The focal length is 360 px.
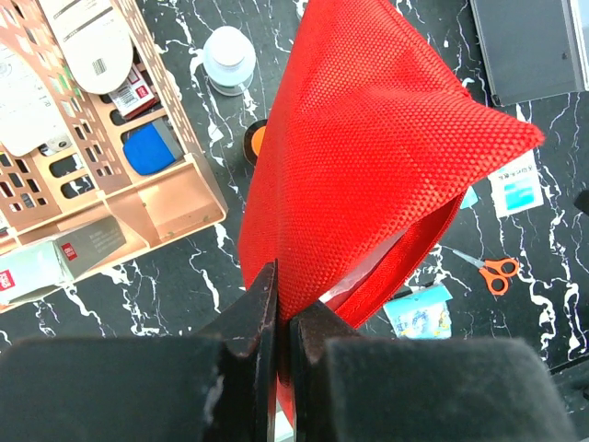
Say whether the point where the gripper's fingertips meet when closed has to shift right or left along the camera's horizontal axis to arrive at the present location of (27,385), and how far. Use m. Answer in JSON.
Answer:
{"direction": "left", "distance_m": 0.020}

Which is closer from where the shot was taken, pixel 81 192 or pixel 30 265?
pixel 30 265

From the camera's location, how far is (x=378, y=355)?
3.2cm

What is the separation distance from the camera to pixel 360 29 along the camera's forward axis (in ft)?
0.373

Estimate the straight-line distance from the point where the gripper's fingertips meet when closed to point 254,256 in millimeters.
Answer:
18

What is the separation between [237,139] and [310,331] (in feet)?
1.102

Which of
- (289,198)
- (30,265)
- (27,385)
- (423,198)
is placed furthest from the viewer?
(30,265)

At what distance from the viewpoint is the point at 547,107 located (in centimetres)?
41.4

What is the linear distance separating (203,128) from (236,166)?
0.170 ft

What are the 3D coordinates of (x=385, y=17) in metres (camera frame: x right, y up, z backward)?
(0.031, 0.065, -0.113)

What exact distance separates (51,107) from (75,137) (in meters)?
0.085

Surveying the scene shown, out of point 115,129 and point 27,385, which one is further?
point 115,129

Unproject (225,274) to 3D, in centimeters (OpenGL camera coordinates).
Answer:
(-7.2, -5.9, -41.5)

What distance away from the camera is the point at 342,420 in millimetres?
29

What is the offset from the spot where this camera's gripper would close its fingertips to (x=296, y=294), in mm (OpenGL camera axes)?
(4, 0, 54)

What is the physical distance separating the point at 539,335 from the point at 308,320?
1.714 ft

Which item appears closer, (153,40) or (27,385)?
(27,385)

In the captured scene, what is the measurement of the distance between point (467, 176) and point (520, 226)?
1.446ft

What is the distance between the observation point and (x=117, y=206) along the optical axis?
1.042 ft

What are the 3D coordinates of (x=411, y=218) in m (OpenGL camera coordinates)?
(0.028, 0.001, -0.081)

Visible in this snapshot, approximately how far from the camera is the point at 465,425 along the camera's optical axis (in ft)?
0.093

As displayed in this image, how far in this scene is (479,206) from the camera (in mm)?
430

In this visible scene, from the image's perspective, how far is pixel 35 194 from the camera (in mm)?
347

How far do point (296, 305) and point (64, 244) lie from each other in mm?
241

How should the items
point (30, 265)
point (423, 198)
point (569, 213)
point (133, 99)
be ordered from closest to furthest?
point (423, 198), point (30, 265), point (133, 99), point (569, 213)

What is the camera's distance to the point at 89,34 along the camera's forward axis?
32.1 cm

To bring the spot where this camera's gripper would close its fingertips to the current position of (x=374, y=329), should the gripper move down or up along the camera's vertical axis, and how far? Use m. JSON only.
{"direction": "down", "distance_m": 0.112}
